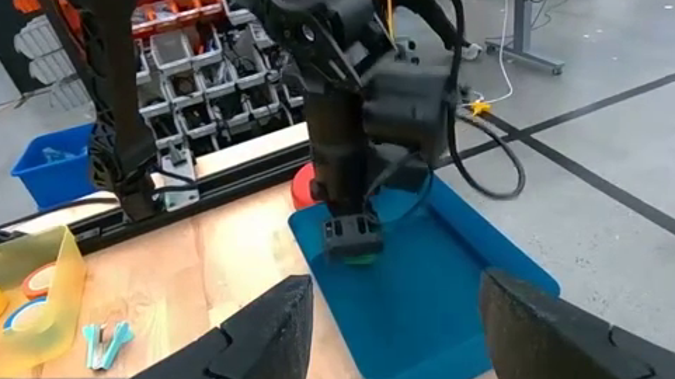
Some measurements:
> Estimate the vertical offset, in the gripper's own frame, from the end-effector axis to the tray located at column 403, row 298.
21.0cm down
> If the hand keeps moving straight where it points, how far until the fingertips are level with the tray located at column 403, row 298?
33.2cm
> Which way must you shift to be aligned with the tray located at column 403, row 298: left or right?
right
